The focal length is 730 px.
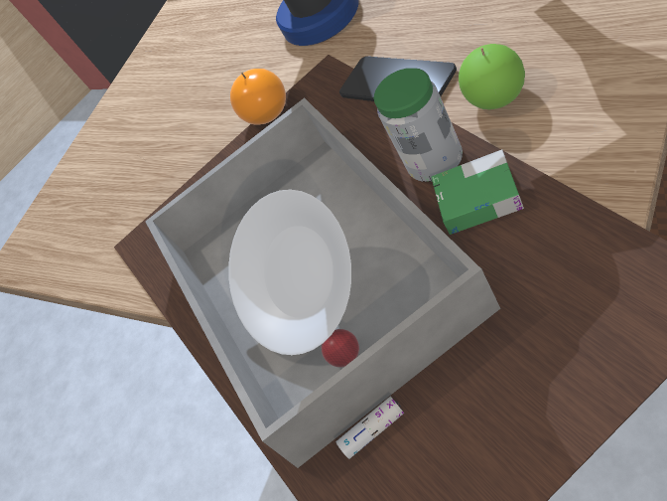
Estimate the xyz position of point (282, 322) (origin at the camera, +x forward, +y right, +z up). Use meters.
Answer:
(0.811, -0.057, -0.080)

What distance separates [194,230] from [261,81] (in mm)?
231

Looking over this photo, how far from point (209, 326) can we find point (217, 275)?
0.153 m

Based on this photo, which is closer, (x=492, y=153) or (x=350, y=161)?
(x=492, y=153)

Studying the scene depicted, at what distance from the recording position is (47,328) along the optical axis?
2384 mm

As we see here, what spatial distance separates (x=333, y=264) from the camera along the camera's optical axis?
0.770 meters

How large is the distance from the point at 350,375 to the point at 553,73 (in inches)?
18.46

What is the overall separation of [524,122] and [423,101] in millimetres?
158

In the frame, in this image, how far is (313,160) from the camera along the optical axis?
0.976 m

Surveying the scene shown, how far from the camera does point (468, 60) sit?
865 millimetres

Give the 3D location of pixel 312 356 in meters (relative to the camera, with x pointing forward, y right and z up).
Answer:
(0.796, -0.024, -0.116)

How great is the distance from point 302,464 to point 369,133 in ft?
1.459

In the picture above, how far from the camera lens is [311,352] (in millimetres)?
800

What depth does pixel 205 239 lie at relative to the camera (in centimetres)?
97.7

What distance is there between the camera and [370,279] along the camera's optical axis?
0.822m

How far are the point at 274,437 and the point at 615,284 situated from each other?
356mm

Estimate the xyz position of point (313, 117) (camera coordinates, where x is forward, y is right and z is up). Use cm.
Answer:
(92.4, -2.6, 16.9)

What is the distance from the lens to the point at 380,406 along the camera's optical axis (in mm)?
709

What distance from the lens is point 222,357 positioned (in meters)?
0.752
